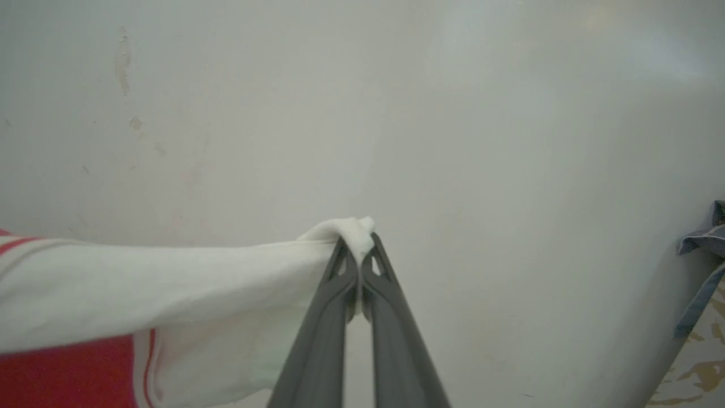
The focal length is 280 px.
Point (128,51) lies at roughly 37.7 cm from the camera.
Point (353,178) lies at roughly 41.8 cm from the camera.
Point (655,71) lies at roughly 40.3 cm from the camera.
Point (292,137) lies at roughly 40.5 cm from the camera.
